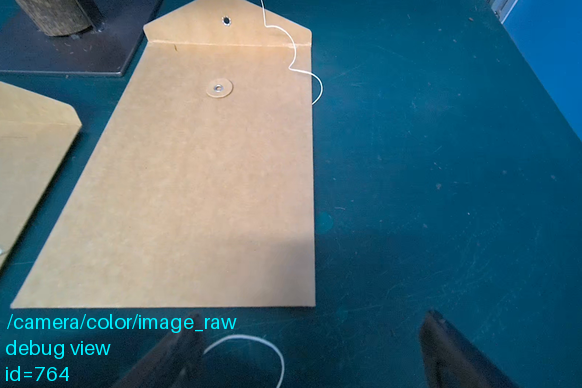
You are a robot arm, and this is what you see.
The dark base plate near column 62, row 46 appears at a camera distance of 24.8 centimetres.
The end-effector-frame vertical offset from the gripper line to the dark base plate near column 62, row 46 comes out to 9.5 centimetres up.
